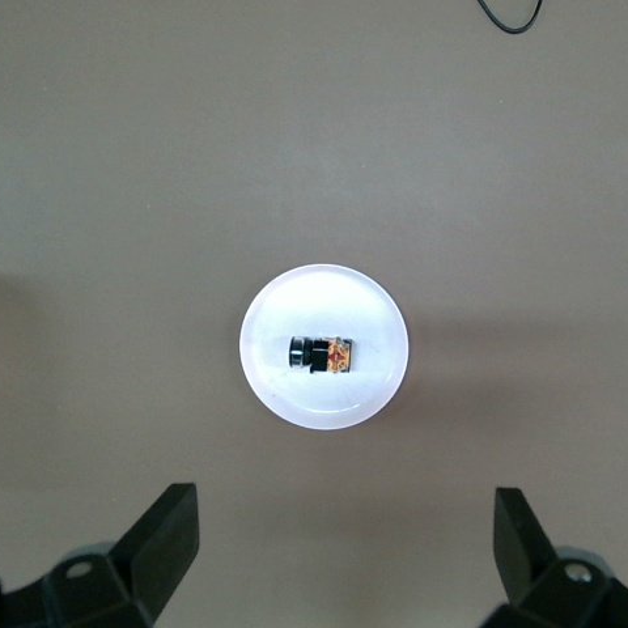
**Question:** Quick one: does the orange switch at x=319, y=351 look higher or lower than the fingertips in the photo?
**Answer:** higher

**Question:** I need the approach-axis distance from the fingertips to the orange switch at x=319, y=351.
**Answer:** 37.8 cm

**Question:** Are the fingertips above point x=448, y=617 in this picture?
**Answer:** yes

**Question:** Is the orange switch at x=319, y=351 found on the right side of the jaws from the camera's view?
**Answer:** no

